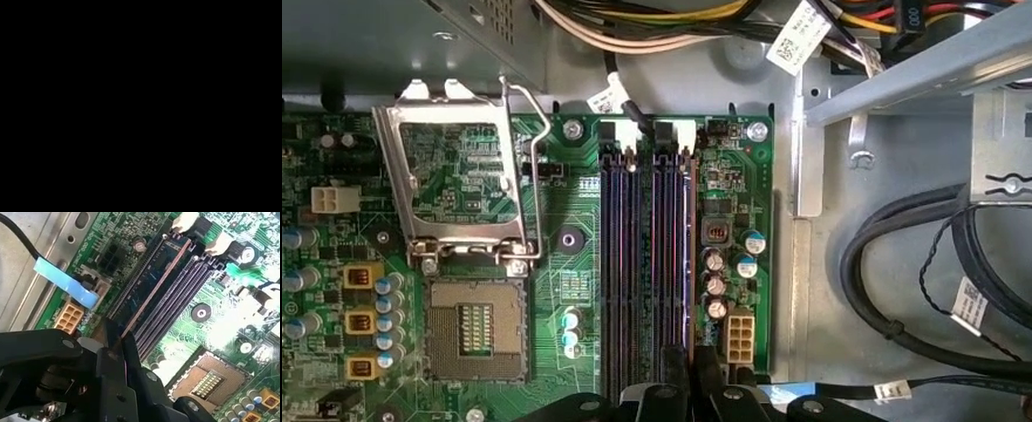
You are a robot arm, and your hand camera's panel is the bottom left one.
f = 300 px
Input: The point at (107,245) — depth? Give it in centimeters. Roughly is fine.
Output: It's 16 centimeters away.
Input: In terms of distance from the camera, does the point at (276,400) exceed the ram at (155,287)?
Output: yep
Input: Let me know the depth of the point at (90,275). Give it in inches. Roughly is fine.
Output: The camera is 6 inches from the point at (90,275).
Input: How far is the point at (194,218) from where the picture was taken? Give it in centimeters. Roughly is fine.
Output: That's 14 centimeters.
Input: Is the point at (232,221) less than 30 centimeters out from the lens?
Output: yep
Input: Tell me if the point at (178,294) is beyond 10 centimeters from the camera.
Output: yep
